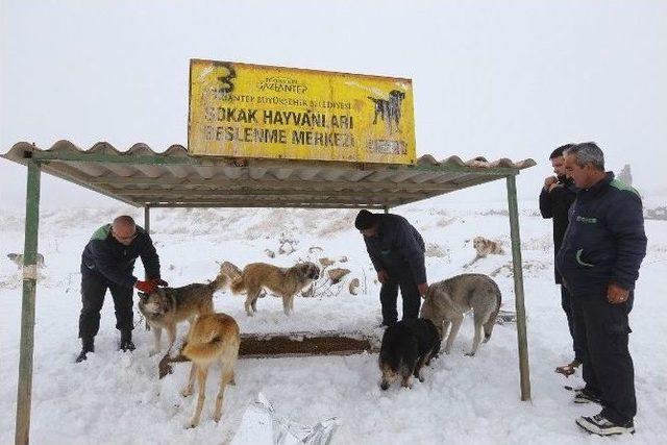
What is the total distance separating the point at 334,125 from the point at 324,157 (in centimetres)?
38

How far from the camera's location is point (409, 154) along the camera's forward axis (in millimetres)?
4285

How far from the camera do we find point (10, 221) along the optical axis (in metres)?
39.1

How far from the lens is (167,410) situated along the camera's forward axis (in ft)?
13.9

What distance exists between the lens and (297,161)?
4.05 metres

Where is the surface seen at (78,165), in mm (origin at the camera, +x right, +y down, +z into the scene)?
(-2828, -636, 4176)

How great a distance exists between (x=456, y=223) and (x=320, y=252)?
37.0 ft

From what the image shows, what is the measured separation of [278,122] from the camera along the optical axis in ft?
13.0

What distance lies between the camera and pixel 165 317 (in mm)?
5613

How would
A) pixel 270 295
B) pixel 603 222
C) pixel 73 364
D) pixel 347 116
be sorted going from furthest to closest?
pixel 270 295
pixel 73 364
pixel 347 116
pixel 603 222

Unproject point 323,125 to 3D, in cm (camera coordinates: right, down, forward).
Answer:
(-11, -105, 407)

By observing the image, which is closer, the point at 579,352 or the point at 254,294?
the point at 579,352

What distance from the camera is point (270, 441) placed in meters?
2.61

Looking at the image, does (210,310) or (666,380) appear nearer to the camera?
(666,380)

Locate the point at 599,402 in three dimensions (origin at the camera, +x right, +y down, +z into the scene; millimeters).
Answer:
(2894, 1960, 4090)

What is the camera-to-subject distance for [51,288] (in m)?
11.6

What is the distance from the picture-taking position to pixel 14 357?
221 inches

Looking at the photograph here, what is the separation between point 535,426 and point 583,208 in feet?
7.41

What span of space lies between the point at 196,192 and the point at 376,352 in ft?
12.9

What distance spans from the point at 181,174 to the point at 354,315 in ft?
15.0

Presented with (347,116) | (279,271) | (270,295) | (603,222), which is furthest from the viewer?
(270,295)

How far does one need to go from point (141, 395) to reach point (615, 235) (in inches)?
212
